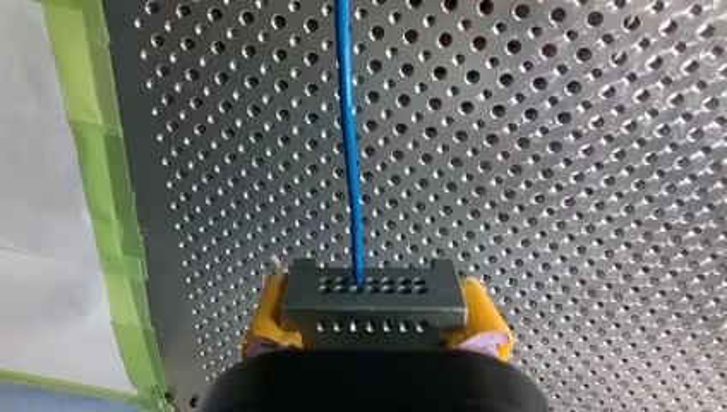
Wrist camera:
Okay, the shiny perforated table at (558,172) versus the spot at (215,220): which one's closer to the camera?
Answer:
That's the shiny perforated table at (558,172).
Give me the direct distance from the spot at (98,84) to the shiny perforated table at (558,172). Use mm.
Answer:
Around 318mm.
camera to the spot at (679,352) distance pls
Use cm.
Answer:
It's about 42.8cm away.
